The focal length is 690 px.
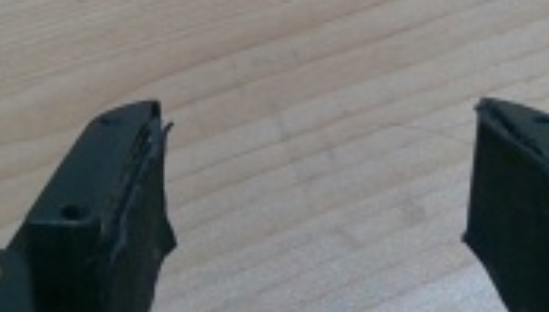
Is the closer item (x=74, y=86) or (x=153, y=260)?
(x=153, y=260)

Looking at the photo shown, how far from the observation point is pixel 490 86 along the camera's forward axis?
0.575 ft

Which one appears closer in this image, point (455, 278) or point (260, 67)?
point (455, 278)

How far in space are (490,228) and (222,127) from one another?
0.087m

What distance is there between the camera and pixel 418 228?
15.8cm

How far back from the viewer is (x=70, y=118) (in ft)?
0.589

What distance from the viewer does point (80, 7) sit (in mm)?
199

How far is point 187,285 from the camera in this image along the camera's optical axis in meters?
0.154

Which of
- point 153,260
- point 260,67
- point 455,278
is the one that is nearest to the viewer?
point 153,260

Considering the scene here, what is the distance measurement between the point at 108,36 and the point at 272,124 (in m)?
0.057

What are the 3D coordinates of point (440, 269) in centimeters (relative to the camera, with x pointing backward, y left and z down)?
(-15.3, -3.6, 2.5)

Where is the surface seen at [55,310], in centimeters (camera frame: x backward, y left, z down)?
(-7.4, 2.4, 1.7)

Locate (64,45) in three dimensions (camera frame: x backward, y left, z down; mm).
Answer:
(-192, 60, -32)

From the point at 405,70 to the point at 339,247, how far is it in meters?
0.053

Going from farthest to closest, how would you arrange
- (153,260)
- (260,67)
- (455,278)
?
(260,67), (455,278), (153,260)

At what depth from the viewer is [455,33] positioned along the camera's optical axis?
185 mm

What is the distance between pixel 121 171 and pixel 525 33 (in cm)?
13.6

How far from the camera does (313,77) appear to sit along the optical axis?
0.181 metres

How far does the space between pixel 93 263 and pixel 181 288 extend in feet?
0.274

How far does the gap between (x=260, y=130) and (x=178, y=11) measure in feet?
0.158

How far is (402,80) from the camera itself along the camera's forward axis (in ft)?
0.585

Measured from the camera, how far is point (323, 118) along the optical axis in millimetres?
174
